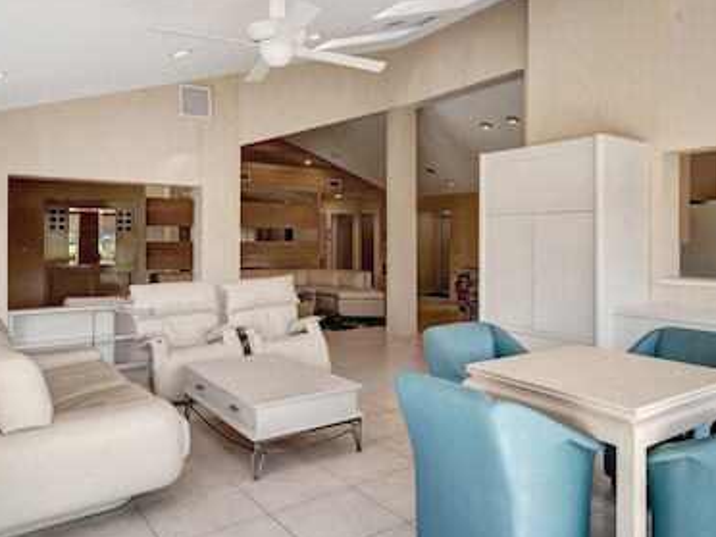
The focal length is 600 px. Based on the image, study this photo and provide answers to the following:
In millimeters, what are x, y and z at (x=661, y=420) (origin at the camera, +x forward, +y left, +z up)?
(2185, -1148, -573)

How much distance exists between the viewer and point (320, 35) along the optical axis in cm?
521

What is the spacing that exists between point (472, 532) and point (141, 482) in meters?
1.75

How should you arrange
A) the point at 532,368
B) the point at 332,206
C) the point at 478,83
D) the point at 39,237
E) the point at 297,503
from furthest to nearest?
the point at 332,206, the point at 39,237, the point at 478,83, the point at 297,503, the point at 532,368

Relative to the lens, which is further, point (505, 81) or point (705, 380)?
point (505, 81)

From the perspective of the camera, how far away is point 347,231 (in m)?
14.4

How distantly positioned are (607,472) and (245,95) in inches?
251

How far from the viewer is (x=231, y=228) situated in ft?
25.3

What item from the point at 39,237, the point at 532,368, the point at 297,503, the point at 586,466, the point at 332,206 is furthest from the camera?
the point at 332,206

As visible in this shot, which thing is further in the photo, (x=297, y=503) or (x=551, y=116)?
(x=551, y=116)

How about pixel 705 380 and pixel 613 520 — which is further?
pixel 613 520

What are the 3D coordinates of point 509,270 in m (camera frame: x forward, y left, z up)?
(4.87, -1.26, -0.01)

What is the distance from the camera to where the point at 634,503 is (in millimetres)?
2124

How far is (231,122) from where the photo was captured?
7669 millimetres

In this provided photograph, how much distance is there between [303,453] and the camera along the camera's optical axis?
4.10m

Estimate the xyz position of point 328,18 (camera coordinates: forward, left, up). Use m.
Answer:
(4.76, 0.23, 2.01)

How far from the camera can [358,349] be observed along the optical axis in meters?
7.78

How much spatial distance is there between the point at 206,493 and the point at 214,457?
23.1 inches

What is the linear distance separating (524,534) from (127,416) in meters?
2.02

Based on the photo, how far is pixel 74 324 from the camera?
6.48 meters

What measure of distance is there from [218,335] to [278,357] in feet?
3.03

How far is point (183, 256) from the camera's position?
405 inches

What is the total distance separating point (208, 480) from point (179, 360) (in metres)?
1.78
